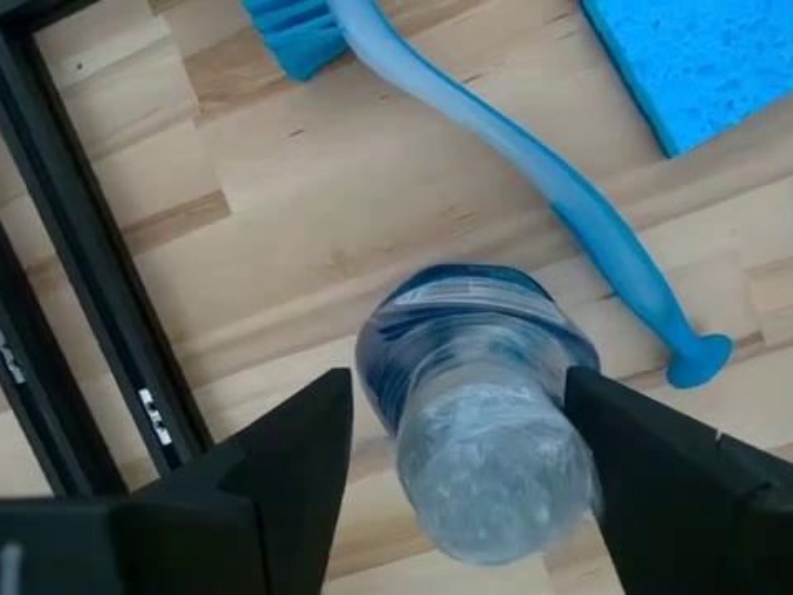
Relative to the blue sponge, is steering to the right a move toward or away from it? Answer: Toward.
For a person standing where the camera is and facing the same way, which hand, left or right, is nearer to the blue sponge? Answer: Right.
